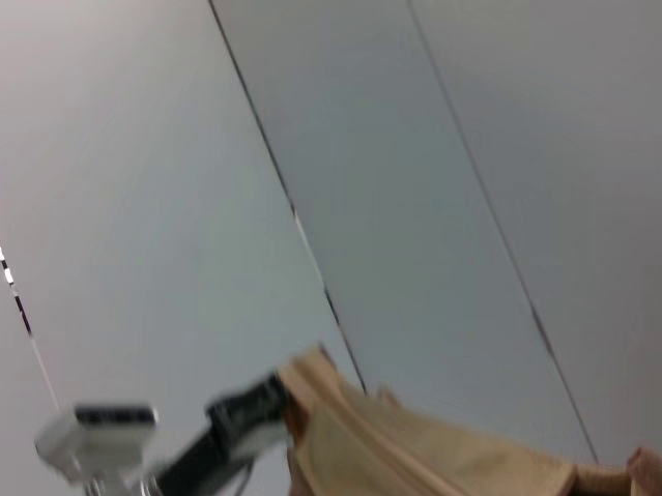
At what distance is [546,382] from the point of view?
70.1 cm

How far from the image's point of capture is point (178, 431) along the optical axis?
84.1 centimetres

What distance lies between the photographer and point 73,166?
0.85m

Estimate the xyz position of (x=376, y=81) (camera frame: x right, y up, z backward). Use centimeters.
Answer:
(5.4, 19.8, -74.8)

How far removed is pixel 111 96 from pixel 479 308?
574 mm

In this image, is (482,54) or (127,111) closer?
(482,54)

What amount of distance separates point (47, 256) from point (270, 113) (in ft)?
1.20

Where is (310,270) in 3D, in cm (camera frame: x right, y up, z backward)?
(-3.1, -3.5, -95.1)

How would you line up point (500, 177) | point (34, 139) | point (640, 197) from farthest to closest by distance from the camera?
point (34, 139) → point (500, 177) → point (640, 197)

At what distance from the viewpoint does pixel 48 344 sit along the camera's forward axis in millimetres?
801

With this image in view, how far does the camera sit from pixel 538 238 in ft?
2.16

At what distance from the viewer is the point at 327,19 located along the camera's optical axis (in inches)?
30.36

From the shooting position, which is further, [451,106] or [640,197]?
[451,106]

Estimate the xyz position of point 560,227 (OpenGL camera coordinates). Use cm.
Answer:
(23.2, 2.1, -63.6)

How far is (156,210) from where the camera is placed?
879mm

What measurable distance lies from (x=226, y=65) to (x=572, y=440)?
2.286ft

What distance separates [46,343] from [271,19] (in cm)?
51.6

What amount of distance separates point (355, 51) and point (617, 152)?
1.081 feet

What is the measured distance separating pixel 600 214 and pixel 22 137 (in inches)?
27.88

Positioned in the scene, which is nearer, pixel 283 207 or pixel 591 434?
pixel 591 434

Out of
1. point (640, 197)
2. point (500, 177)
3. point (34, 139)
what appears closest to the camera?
point (640, 197)

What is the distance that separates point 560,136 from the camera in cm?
60.9

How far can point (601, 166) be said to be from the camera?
586 mm
